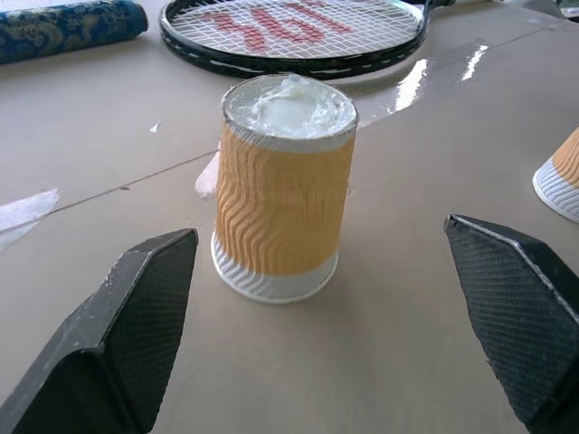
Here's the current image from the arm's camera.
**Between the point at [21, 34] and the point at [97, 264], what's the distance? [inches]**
9.7 in

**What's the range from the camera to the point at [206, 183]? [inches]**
9.0 in

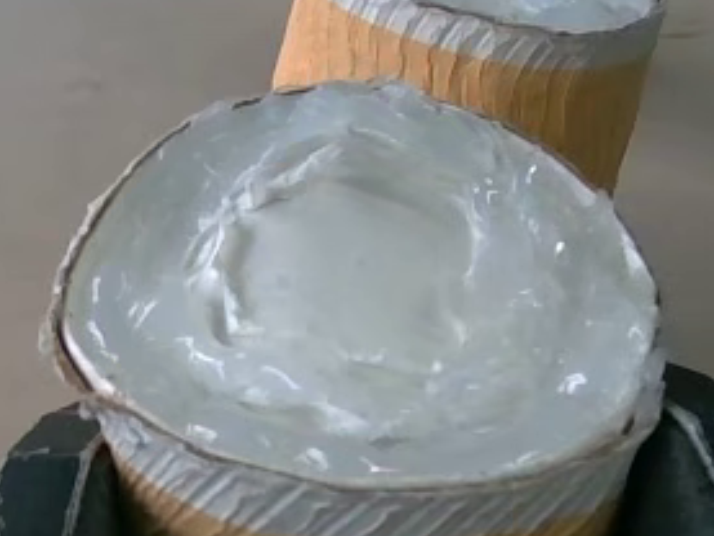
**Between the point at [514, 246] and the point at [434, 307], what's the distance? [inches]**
0.4 in

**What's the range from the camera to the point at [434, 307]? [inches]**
3.2 in

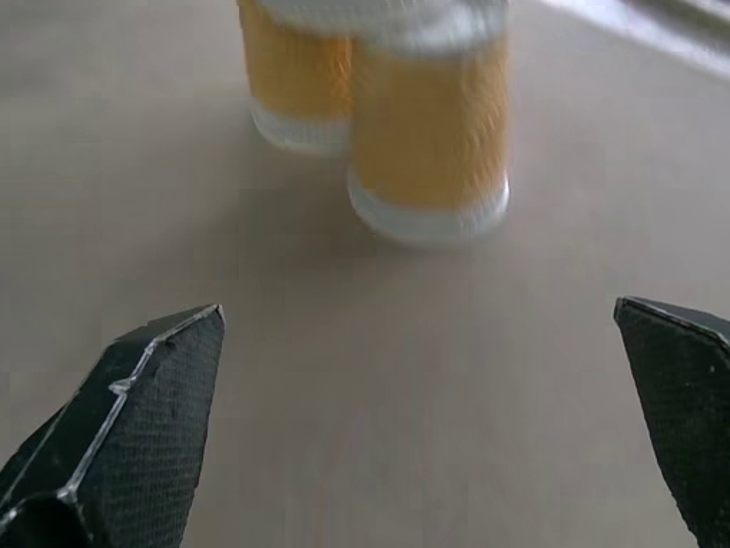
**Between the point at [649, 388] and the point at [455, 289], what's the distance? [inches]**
4.9 in

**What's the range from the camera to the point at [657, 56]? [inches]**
11.2 in

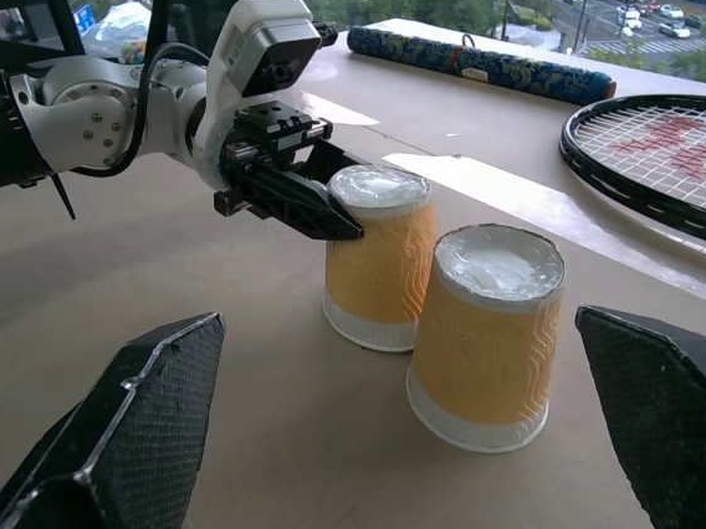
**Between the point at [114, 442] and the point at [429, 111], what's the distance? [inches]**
21.5 in

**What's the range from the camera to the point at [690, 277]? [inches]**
12.2 in

